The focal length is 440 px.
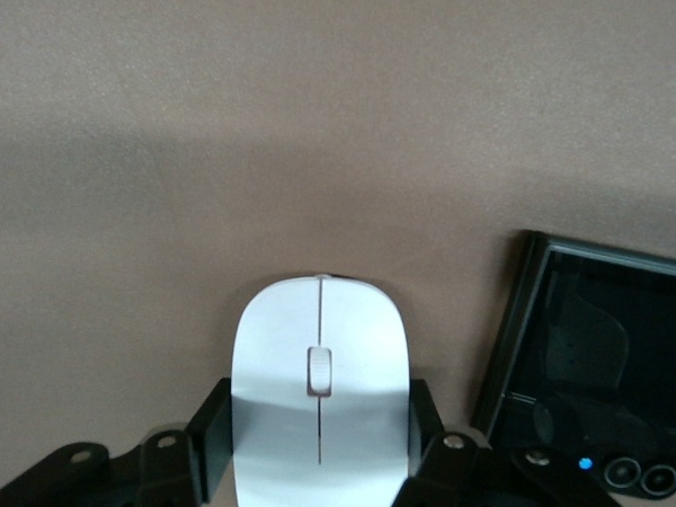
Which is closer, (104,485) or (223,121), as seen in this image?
(104,485)

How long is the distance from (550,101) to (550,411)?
0.100 m

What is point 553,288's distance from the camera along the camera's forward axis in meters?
0.133

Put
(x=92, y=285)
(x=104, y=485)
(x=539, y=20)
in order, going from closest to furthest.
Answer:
1. (x=104, y=485)
2. (x=539, y=20)
3. (x=92, y=285)

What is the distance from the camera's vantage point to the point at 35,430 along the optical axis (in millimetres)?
162

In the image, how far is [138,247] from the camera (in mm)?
146

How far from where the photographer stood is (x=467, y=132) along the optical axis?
5.31 inches

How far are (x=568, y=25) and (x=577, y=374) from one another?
109 millimetres

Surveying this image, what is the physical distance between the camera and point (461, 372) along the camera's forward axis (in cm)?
15.2

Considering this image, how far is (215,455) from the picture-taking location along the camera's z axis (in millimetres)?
134

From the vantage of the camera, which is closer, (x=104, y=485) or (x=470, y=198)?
(x=104, y=485)

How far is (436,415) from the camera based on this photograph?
0.132 metres

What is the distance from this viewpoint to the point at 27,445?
6.45 inches

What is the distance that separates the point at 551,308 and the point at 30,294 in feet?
0.567

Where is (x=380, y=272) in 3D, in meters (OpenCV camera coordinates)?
(0.014, 0.006, 0.145)

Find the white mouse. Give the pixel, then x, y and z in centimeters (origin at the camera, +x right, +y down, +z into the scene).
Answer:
[320, 358], at (-0.5, 3.4, 14.0)

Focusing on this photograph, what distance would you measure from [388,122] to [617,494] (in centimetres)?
15.0

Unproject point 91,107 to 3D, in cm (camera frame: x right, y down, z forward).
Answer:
(-7.7, -4.6, 13.7)

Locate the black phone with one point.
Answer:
(601, 358)
